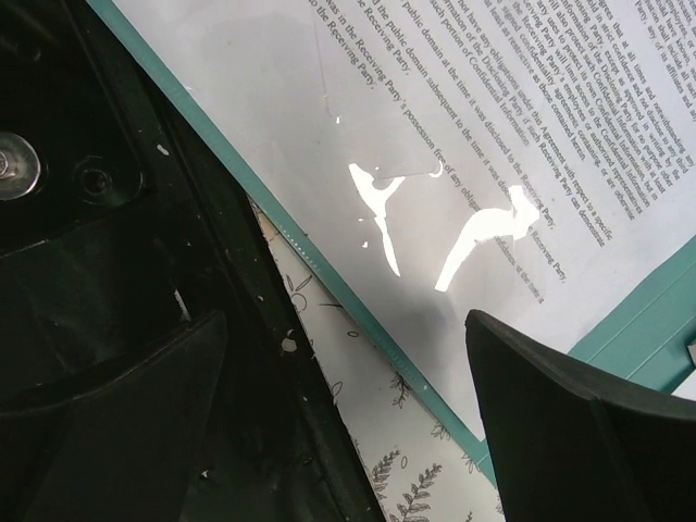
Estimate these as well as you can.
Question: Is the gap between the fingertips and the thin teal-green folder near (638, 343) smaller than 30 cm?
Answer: Yes.

